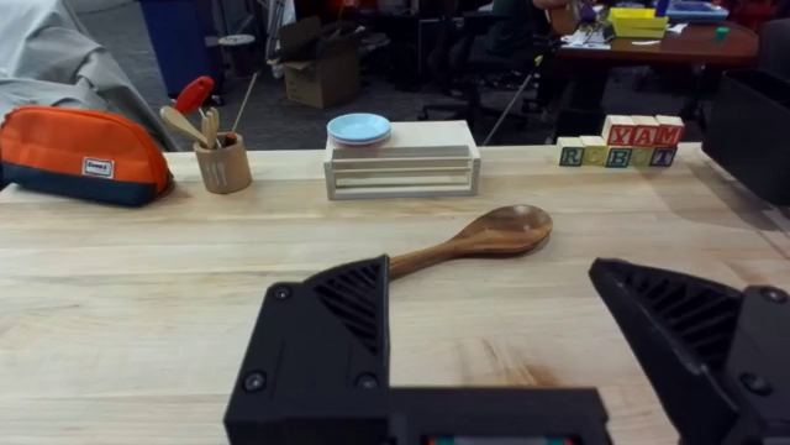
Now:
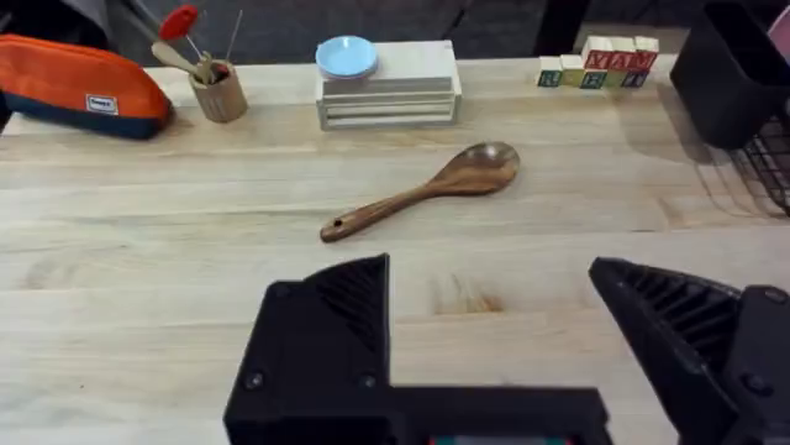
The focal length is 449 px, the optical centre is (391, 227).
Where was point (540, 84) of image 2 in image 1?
[561, 163]
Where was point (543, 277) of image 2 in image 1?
[604, 344]
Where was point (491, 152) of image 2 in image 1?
[520, 210]
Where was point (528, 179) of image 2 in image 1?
[564, 243]
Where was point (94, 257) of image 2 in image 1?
[37, 317]
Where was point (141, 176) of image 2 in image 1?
[121, 238]
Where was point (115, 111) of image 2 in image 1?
[110, 175]
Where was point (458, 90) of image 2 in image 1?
[476, 155]
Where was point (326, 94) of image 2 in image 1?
[335, 158]
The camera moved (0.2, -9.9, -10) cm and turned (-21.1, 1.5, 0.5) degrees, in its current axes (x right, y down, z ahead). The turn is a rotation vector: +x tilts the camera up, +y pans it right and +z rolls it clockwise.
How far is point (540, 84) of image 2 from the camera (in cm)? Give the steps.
In image 1: (561, 163)
Lens distortion: small
Without the rotation = (561, 163) rotated by (21.1, -1.5, -0.5) degrees = (568, -24)
Shift in y = -24 - 84 = -108 px
Pixels from centre = -24 - 227 = -251 px
Depth = (focal length × move down - pixels from centre × move ahead) / shift = (449 × (-9.9) - (-251) × (-10)) / (-108) = (-4445.1 - 2510) / (-108) = -6955.1 / (-108) = 64.4 cm
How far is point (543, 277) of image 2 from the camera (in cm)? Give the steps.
In image 1: (604, 344)
Lens distortion: small
Without the rotation = (604, 344) rotated by (21.1, -1.5, -0.5) degrees = (585, 174)
Shift in y = 174 - 277 = -103 px
Pixels from centre = 174 - 227 = -53 px
Depth = (focal length × move down - pixels from centre × move ahead) / shift = (449 × (-9.9) - (-53) × (-10)) / (-103) = (-4445.1 - 530) / (-103) = -4975.1 / (-103) = 48.3 cm
